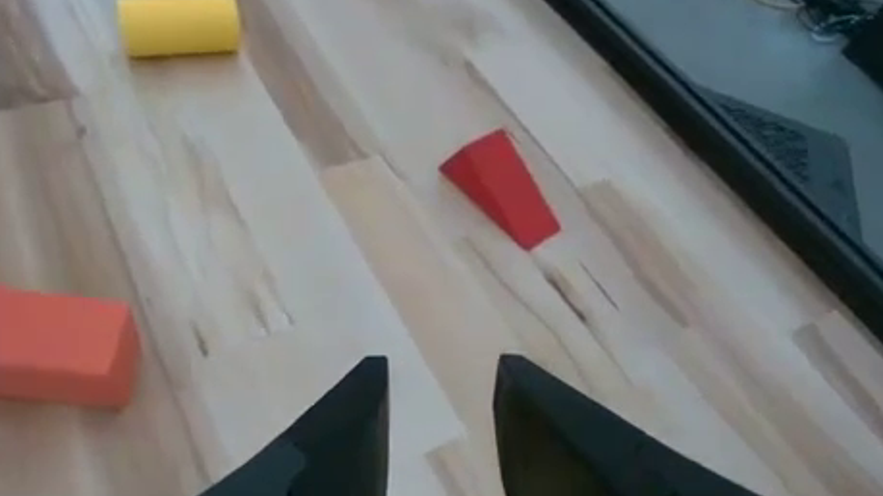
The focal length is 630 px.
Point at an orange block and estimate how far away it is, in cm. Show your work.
Pixel: (14, 344)
Edges: (21, 399), (35, 292)
Size in pixels = sqrt((35 - 21)^2 + (399 - 292)^2) = 108 px
True size: about 3.7 cm
Distance = focal length * true size / size in pixels = 630 * 3.7 / 108 = 21.6 cm
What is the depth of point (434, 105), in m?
0.358
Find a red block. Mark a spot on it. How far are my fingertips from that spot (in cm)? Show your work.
Where the fingertips would meet: at (444, 385), depth: about 10.9 cm
Red block: at (484, 168), depth: about 31.0 cm
Ahead = object depth - fingertip depth = 31.0 - 10.9 = 20.1 cm
Right of the fingertips: about 4.0 cm
Down from the fingertips: about -7.3 cm
Total distance = sqrt(ahead^2 + right^2 + down^2) = sqrt(20.1^2 + 4.0^2 + (-7.3)^2) = 21.8 cm
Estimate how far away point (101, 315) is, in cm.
21.7
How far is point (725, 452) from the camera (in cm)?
26.2
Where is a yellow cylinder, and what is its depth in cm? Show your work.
Pixel: (168, 24)
Edges: (120, 27), (240, 24)
Size in pixels = sqrt((240 - 120)^2 + (27 - 24)^2) = 120 px
True size: about 6.1 cm
Distance = focal length * true size / size in pixels = 630 * 6.1 / 120 = 32.0 cm
